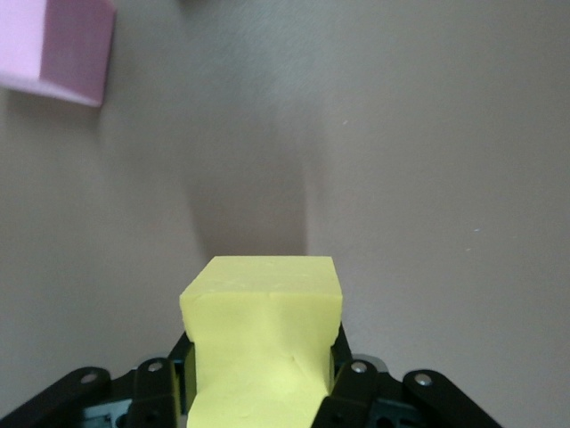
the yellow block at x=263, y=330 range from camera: 132 millimetres.
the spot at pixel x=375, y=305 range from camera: 245 millimetres.
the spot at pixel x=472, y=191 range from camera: 237 millimetres.
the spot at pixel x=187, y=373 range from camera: 129 millimetres.
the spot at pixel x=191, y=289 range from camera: 134 millimetres.
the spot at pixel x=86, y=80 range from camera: 198 millimetres.
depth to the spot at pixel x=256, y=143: 228 millimetres.
